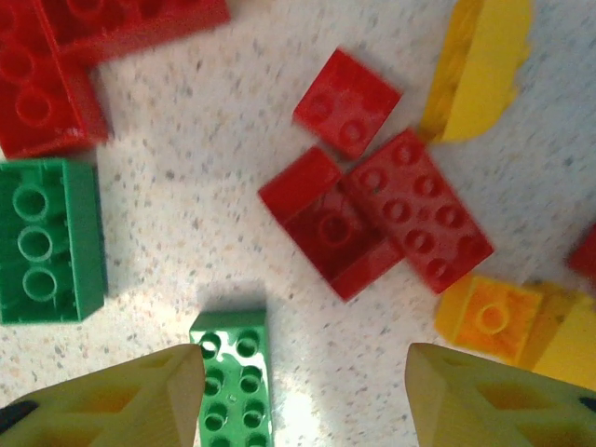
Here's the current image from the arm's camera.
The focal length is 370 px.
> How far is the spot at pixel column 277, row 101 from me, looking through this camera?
6.2 in.
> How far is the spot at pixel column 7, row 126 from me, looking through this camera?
5.3 in.
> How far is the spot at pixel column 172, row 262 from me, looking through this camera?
6.5 in.
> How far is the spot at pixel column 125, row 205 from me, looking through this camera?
6.3 in.
